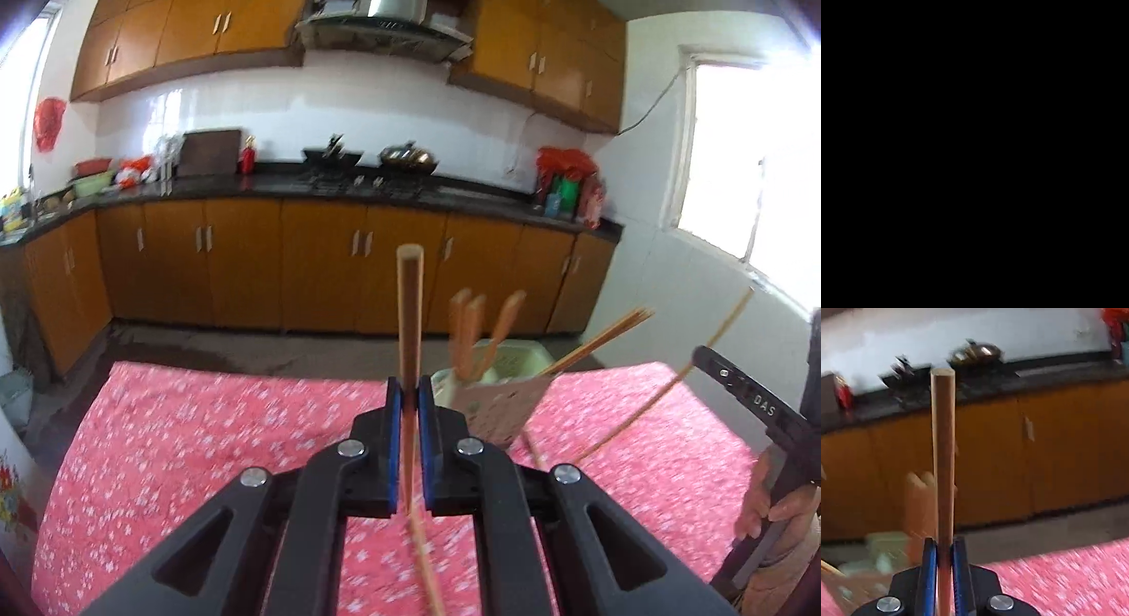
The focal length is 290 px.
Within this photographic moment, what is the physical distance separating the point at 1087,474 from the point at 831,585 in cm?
148.9

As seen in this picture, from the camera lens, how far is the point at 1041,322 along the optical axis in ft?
5.895

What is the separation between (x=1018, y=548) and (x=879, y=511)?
2.640ft

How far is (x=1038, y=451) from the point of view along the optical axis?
4.901 feet

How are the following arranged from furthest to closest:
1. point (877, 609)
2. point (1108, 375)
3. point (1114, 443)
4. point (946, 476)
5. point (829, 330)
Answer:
1. point (829, 330)
2. point (1114, 443)
3. point (1108, 375)
4. point (946, 476)
5. point (877, 609)

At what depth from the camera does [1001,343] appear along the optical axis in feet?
6.069

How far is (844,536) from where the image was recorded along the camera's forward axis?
169.0 centimetres

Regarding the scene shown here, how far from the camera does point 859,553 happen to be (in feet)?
5.377

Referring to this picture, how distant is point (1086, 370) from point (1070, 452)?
49.2 cm

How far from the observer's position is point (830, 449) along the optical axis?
147.7 cm

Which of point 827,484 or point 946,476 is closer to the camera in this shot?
point 946,476

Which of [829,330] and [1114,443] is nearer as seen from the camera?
[1114,443]

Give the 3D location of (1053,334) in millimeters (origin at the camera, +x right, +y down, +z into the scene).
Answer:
(545, -863, 1821)

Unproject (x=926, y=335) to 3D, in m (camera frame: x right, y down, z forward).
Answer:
(-0.309, -0.849, 1.828)

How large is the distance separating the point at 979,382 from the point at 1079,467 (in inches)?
28.07

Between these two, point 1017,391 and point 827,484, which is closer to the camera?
point 1017,391

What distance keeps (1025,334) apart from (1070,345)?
1.063 ft

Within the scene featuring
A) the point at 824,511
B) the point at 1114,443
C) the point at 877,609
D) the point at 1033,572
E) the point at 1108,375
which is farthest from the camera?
the point at 824,511

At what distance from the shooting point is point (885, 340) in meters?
1.831

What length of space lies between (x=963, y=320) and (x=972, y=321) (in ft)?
0.176

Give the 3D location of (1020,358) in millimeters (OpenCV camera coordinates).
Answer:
(317, -693, 1883)

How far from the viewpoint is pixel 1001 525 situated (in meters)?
1.700

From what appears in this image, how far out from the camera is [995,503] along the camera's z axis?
160.5 cm
